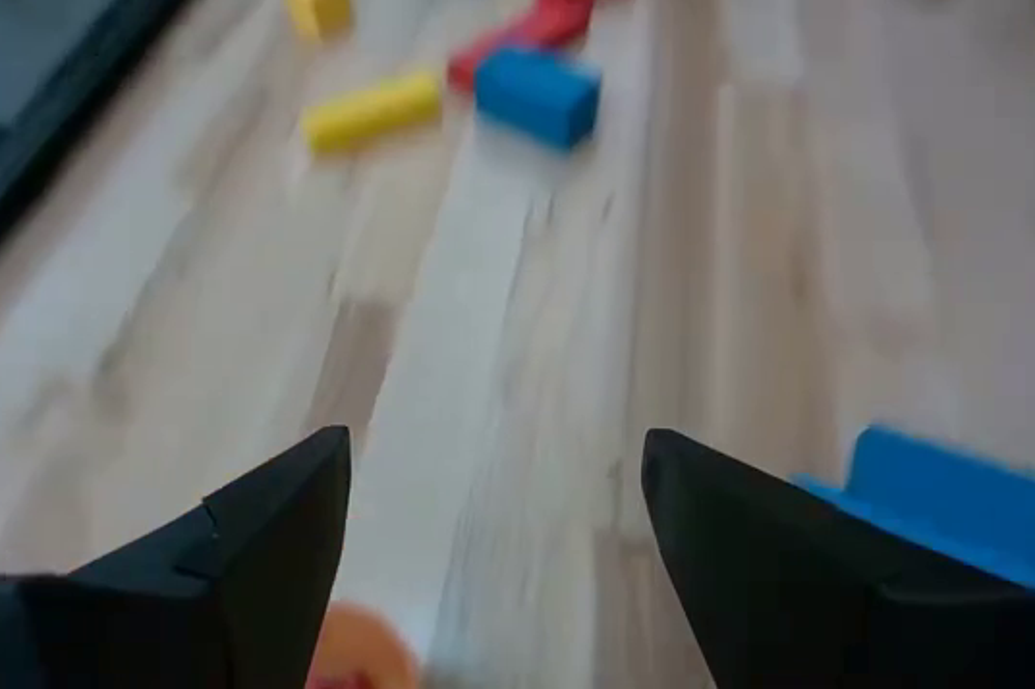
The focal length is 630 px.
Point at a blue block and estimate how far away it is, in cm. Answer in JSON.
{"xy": [539, 93], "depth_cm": 30.9}
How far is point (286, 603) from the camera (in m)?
0.074
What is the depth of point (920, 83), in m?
0.320
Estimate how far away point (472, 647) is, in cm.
20.4
